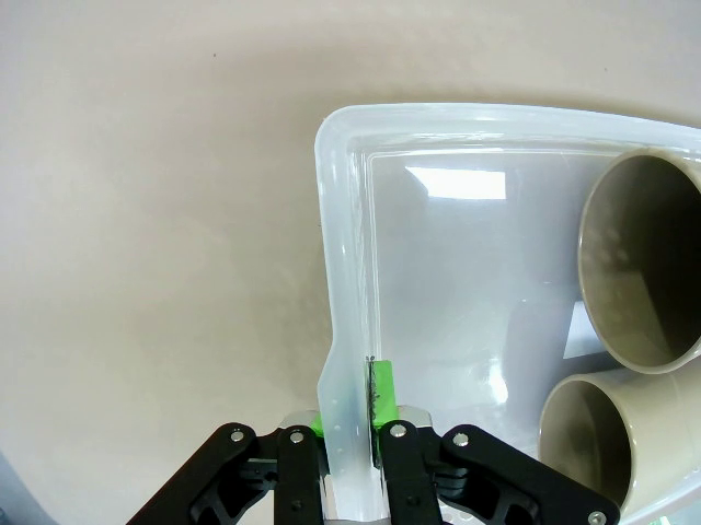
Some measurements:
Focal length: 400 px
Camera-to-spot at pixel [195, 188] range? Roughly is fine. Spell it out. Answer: seventeen centimetres
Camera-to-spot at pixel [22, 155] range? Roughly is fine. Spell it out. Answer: sixteen centimetres
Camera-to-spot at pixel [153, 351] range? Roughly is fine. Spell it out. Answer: twenty centimetres
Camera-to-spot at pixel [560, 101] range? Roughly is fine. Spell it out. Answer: fifteen centimetres
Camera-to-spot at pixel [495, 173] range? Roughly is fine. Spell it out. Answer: sixteen centimetres
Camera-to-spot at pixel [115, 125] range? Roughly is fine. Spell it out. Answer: sixteen centimetres
